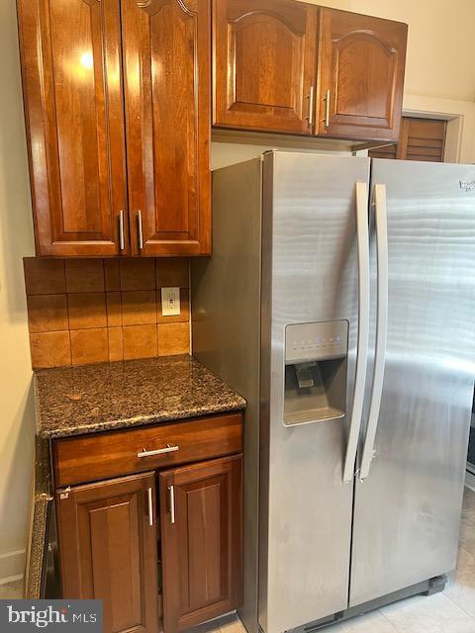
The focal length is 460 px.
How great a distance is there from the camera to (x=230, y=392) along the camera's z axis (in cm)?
168

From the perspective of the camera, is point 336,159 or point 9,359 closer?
point 336,159

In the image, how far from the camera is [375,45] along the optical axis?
5.95 ft

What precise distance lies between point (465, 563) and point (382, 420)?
1080 mm

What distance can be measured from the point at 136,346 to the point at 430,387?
4.05 ft

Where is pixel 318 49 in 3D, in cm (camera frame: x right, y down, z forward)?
(30, -100, 173)

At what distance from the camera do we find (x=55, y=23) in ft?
4.68

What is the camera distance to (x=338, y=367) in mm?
1600

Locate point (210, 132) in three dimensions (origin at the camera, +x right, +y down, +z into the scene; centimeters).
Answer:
(-10, -68, 169)

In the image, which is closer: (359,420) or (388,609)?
(359,420)

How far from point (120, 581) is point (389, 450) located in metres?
1.04

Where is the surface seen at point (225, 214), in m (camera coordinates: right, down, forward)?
(-0.04, -0.37, 1.66)

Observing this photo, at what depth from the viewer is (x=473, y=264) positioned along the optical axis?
5.53ft

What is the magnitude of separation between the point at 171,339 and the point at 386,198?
1.12 m

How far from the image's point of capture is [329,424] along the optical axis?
1.58 metres

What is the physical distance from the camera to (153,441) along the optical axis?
58.8 inches

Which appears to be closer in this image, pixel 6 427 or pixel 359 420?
pixel 359 420

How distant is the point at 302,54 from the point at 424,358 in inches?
47.8

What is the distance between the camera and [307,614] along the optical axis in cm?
169

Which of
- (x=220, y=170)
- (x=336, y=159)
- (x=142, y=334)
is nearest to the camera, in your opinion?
(x=336, y=159)

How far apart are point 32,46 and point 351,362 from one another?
1.43 metres

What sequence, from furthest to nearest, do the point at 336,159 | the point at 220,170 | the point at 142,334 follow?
the point at 142,334 > the point at 220,170 > the point at 336,159

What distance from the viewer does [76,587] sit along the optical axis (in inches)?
57.6
